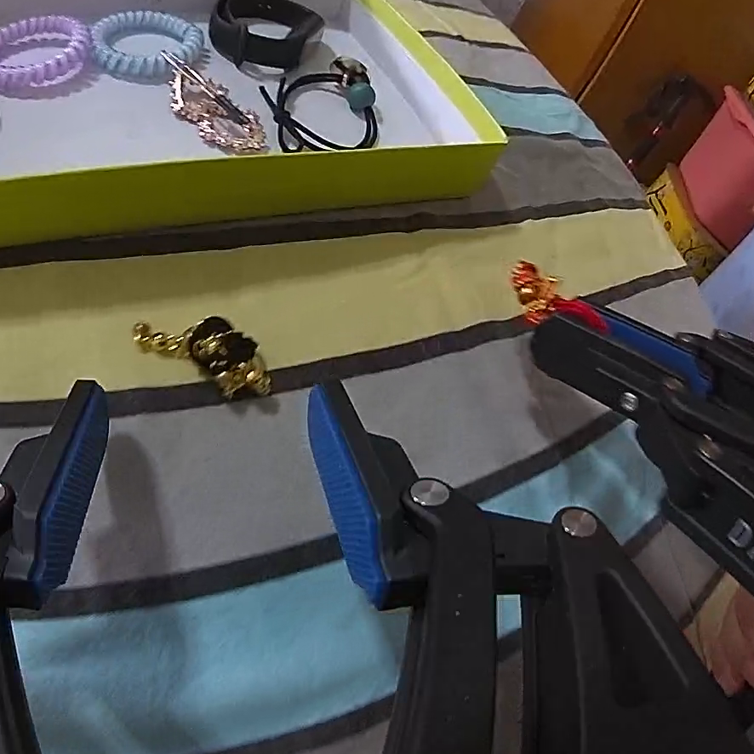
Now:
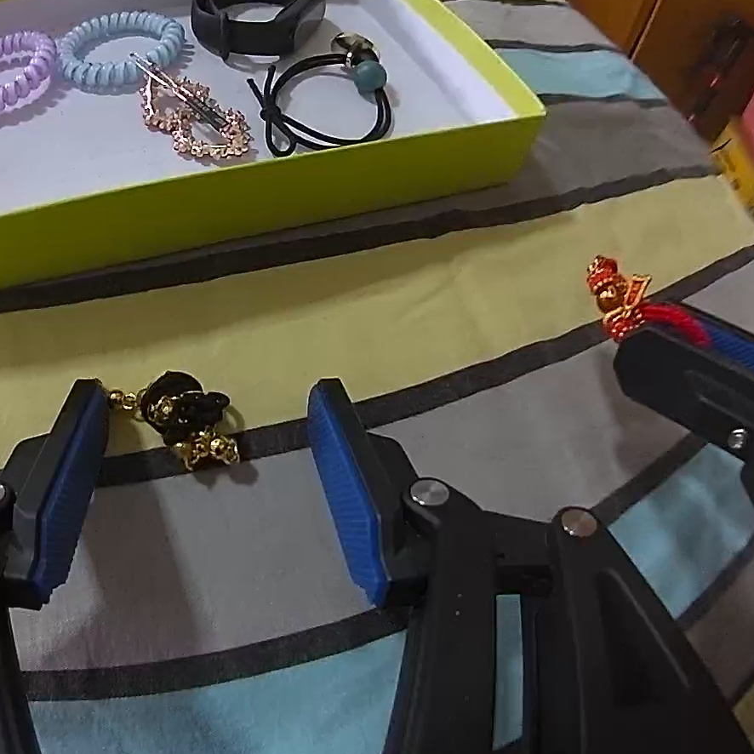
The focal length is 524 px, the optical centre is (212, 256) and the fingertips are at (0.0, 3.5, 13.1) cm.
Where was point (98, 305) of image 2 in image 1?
[140, 261]
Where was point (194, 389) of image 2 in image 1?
[232, 331]
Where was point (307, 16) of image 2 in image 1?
[311, 38]
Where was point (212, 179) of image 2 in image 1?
[234, 165]
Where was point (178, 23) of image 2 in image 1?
[198, 28]
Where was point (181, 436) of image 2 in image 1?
[225, 366]
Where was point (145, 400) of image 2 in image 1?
[191, 339]
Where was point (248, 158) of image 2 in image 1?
[264, 152]
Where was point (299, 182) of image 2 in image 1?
[306, 176]
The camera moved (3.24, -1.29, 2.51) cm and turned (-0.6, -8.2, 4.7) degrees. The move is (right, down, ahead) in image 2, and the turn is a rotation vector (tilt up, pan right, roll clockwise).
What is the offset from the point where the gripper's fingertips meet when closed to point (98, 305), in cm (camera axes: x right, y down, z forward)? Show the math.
Same point in image 1: (140, 261)
Lens distortion: small
Without the rotation = (140, 261) rotated by (0.6, 8.2, -4.7) degrees = (216, 258)
Disparity in x = 216 - 98 = 118 px
Pixels from centre = 216 - 212 = 4 px
Depth = (focal length · move right - pixels from centre · move ahead) / disparity = (524 · 3.24 - 4 · 2.51) / 118 = (1697.76 - 10.04) / 118 = 1687.72 / 118 = 14.3 cm
Right of the camera = (x - centre x) · depth / focal length = (98 - 212) · 14.3 / 524 = -3.1 cm
Down from the camera = (y - centre y) · depth / focal length = (305 - 256) · 14.3 / 524 = 1.3 cm
From the fingertips = (right, down, depth) - fingertips = (-3.1, 1.3, 14.3) - (0.0, 3.5, 13.1) = (-3.1, -2.2, 1.2) cm
Between the fingers? no
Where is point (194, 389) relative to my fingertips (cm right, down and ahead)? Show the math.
Same point in image 1: (232, 331)
Lens distortion: small
Without the rotation = (232, 331) rotated by (0.6, 8.2, -4.7) degrees = (314, 322)
Disparity in x = 314 - 194 = 120 px
Pixels from centre = 314 - 212 = 102 px
Depth = (focal length · move right - pixels from centre · move ahead) / disparity = (524 · 3.24 - 102 · 2.51) / 120 = (1697.76 - 256.02) / 120 = 1441.74 / 120 = 12.0 cm
Right of the camera = (x - centre x) · depth / focal length = (194 - 212) · 12.0 / 524 = -0.4 cm
Down from the camera = (y - centre y) · depth / focal length = (389 - 256) · 12.0 / 524 = 3.0 cm
From the fingertips = (right, down, depth) - fingertips = (-0.4, 3.0, 12.0) - (0.0, 3.5, 13.1) = (-0.4, -0.5, -1.1) cm
Between the fingers? yes
